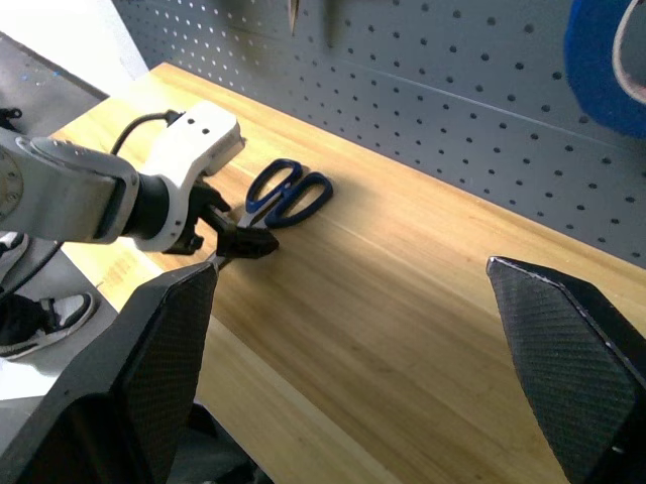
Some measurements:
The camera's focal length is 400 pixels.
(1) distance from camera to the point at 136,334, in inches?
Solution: 2.6 inches
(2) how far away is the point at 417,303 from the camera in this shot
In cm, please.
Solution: 32.2 centimeters
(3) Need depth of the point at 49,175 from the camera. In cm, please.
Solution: 21.9 centimeters
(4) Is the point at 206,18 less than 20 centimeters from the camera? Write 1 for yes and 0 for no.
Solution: 0
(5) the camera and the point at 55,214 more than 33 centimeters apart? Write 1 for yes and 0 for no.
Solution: 0
